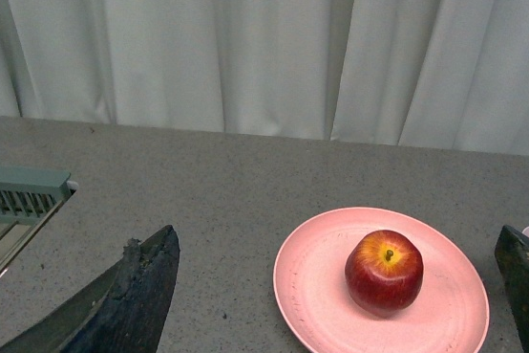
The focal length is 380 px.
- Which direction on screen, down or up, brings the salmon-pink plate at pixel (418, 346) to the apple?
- Up.
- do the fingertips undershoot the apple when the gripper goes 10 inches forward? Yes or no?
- No.
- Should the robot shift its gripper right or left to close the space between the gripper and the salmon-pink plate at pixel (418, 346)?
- Right.
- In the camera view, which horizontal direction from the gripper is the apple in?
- Right.
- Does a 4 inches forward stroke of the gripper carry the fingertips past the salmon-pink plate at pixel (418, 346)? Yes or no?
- No.
